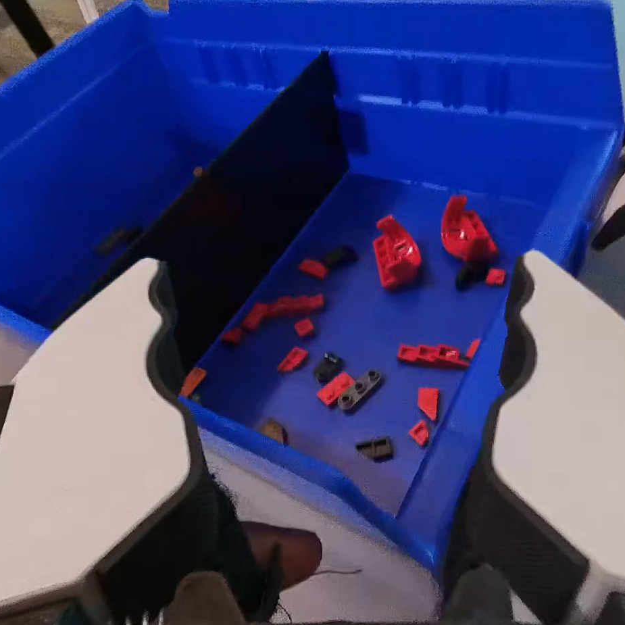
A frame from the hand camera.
(1) I'd like to know the distance between pixel (134, 601) and pixel (592, 15). In inches, please.
Solution: ~9.5 inches
(2) Could you check if pixel (192, 40) is closer to the camera than 20 inches?
Solution: yep
(3) Which sits in front relative to the camera, pixel (134, 601) or pixel (592, 15)?
Solution: pixel (134, 601)
(4) Pixel (192, 40) is how far from pixel (4, 159) in inches?
Solution: ~5.0 inches
(5) i need the depth for pixel (478, 363)
In inches, please.
Solution: ~7.0 inches
(6) In terms of distance to the camera, which is greater: pixel (142, 609) or pixel (341, 98)?
Solution: pixel (341, 98)
(7) depth of pixel (4, 159)
In inches, please.
Solution: ~11.8 inches
